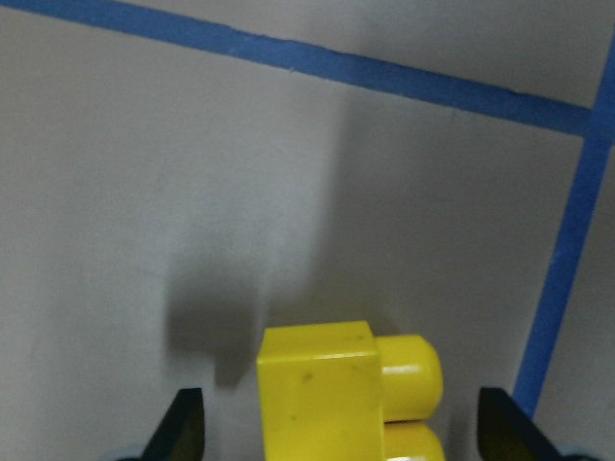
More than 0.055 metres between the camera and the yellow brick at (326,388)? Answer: Yep
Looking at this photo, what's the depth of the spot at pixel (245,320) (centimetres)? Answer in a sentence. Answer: In camera coordinates, the spot at pixel (245,320) has a depth of 16.6 centimetres.
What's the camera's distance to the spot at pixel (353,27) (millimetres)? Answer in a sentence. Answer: The spot at pixel (353,27) sits 155 millimetres from the camera.
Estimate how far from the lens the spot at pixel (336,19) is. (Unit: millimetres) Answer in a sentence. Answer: Looking through the camera, the spot at pixel (336,19) is about 154 millimetres away.
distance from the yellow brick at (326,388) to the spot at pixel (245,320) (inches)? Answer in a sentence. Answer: The distance from the yellow brick at (326,388) to the spot at pixel (245,320) is 1.7 inches.
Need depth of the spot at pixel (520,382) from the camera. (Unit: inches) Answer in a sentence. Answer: The z-distance from the camera to the spot at pixel (520,382) is 6.6 inches.
